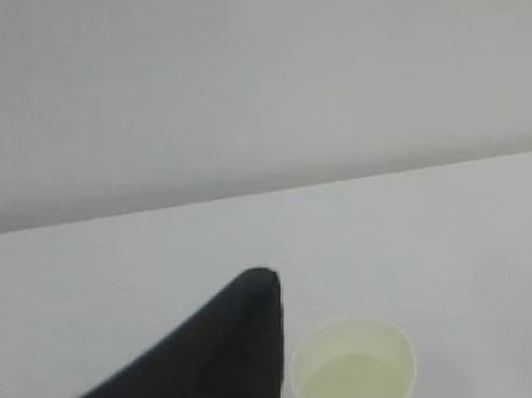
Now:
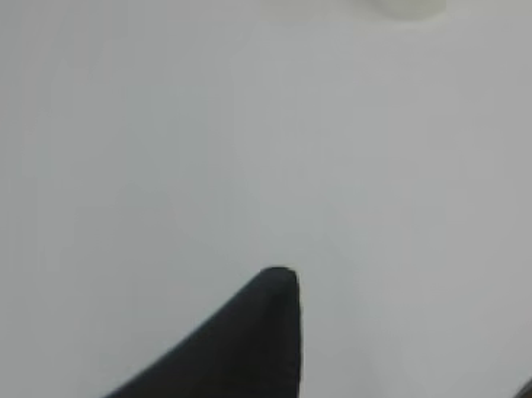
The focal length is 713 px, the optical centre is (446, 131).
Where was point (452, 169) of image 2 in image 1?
out of view
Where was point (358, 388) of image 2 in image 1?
out of view
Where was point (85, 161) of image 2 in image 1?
out of view
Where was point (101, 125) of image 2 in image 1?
out of view
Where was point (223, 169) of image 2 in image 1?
out of view
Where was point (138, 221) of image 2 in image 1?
out of view
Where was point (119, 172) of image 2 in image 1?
out of view
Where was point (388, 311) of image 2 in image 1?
out of view
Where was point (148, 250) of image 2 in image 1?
out of view
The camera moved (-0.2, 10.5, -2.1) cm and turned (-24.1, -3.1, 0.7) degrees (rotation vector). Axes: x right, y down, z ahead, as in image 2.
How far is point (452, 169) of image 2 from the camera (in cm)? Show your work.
Same point in image 1: out of view, so can't triangulate
Depth by eye ≈ 41.7 cm
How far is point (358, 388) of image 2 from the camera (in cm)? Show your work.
Same point in image 1: out of view, so can't triangulate
Depth by eye ≈ 34.4 cm
